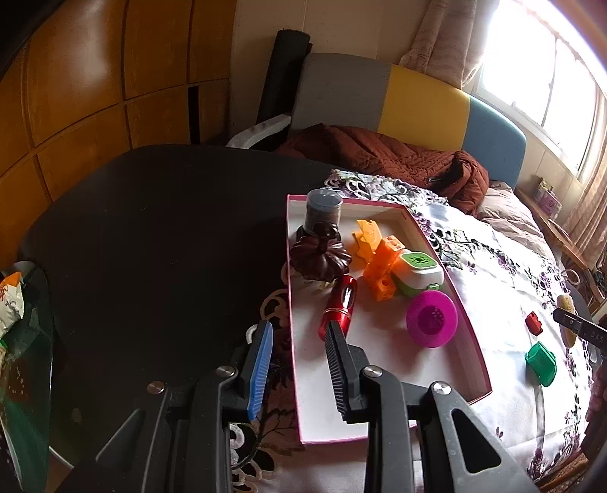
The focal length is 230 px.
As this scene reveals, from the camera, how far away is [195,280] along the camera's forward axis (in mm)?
246

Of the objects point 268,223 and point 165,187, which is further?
point 165,187

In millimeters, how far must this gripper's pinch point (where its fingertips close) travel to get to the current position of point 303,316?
96

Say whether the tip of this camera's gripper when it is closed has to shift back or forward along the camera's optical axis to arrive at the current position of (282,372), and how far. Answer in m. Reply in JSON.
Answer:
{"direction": "forward", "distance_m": 0.055}

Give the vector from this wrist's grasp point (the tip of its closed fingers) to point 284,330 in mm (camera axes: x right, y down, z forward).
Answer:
(-13, 27, 83)

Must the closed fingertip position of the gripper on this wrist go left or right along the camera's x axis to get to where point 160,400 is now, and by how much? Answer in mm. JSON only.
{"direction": "left", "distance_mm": 45}

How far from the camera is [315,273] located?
0.226 metres

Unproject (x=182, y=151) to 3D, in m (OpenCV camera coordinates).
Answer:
(-0.305, -0.299, 0.510)

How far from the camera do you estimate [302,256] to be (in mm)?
237

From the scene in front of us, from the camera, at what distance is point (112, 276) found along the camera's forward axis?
0.232 metres

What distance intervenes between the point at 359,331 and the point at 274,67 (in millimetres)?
1199

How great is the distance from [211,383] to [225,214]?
0.983 ft

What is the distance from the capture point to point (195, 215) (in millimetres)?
325

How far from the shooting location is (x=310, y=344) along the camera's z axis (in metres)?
0.205

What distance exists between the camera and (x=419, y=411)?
6.3 cm

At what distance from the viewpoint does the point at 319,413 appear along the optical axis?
0.529 feet

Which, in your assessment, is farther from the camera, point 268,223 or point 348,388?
point 268,223

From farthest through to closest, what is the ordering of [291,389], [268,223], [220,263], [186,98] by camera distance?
[186,98]
[268,223]
[220,263]
[291,389]

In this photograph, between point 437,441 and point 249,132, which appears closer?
point 437,441

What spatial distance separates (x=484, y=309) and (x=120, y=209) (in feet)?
2.035

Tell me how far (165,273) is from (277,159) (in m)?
0.365

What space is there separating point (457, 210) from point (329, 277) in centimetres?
42.8

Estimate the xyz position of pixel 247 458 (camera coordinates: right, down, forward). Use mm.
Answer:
(-40, 150, 132)

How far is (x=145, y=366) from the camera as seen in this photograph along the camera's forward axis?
0.170m

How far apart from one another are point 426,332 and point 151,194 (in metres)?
0.481

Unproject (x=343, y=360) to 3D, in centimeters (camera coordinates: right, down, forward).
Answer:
(1.8, 3.8, 8.7)

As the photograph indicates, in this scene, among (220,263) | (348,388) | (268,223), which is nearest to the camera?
(348,388)
